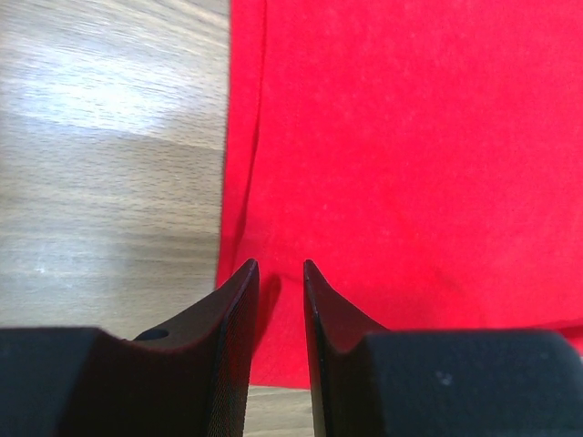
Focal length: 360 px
* **camera range to the spot at <257, 227>:** 18.1 centimeters.
* **depth reading for the spot at <203, 144>:** 16.6 centimeters.
* **the spot at <372, 31> or the spot at <46, 19> in front:** The spot at <46, 19>.
* **camera-to-spot at <340, 103> distance:** 18.1 centimeters.
